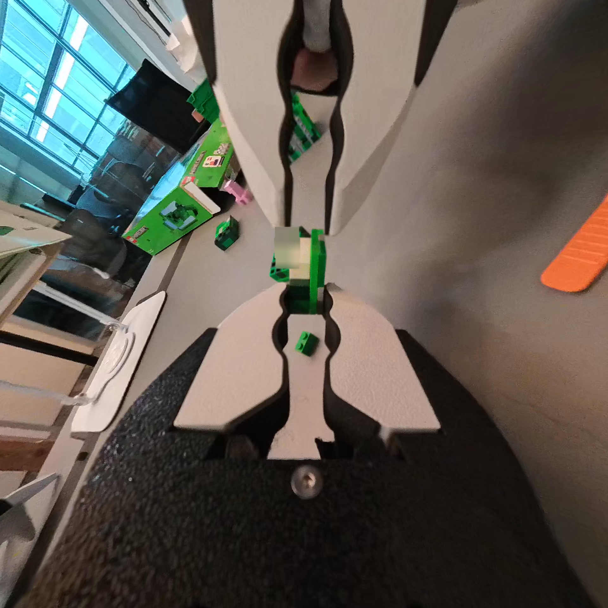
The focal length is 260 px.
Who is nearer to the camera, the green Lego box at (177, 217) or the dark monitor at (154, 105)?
The green Lego box
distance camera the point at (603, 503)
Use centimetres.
~8.3 cm
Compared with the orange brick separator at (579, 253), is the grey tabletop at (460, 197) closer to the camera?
Nope
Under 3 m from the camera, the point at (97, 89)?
Nope
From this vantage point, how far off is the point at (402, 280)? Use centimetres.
~17.0 cm
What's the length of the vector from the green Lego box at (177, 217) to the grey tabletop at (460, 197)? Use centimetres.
~49.2 cm
